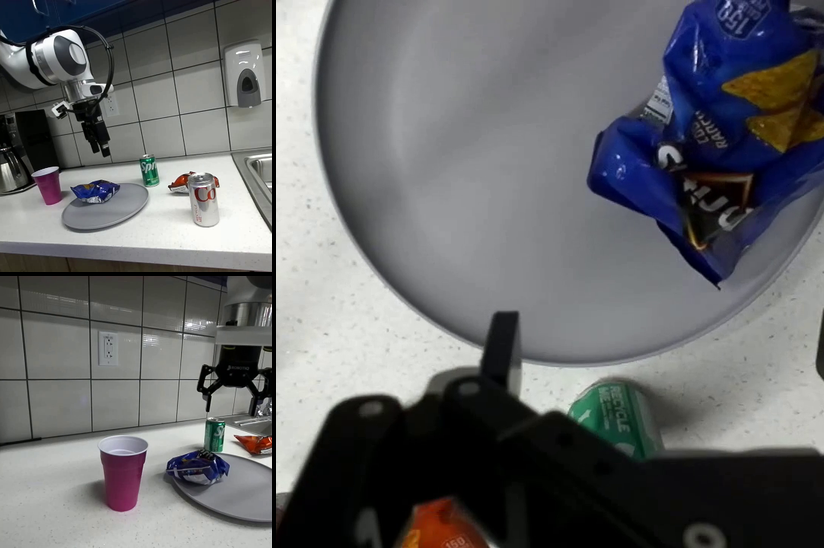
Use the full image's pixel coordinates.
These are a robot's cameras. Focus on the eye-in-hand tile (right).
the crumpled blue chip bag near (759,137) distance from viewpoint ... 24.3 cm
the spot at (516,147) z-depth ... 29.2 cm
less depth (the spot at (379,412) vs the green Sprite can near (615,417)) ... The spot at (379,412)
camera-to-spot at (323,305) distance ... 33.5 cm
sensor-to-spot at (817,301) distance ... 33.7 cm
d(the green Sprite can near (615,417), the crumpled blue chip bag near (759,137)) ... 17.4 cm
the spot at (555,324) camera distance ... 33.4 cm
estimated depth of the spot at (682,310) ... 32.9 cm
